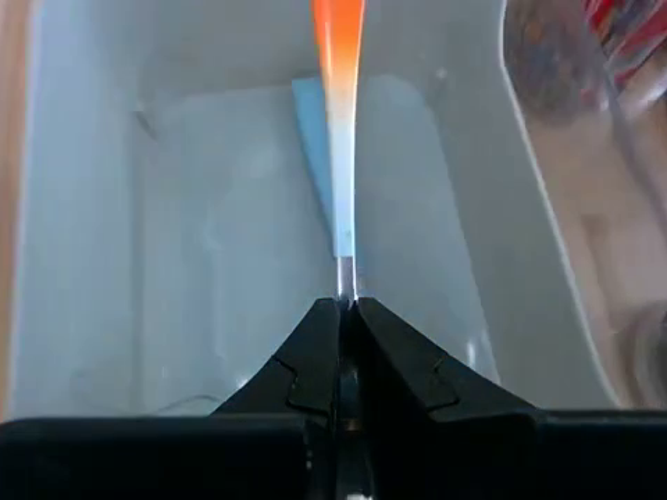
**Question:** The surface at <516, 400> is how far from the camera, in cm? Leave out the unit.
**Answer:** 6.5

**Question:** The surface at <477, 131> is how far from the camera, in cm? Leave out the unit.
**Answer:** 20.5

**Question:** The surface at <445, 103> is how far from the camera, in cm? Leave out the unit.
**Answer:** 20.6

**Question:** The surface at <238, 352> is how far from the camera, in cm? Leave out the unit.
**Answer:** 17.2

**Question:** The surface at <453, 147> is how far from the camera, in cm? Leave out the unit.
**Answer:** 20.1

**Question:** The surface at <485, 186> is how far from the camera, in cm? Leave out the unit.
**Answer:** 19.7

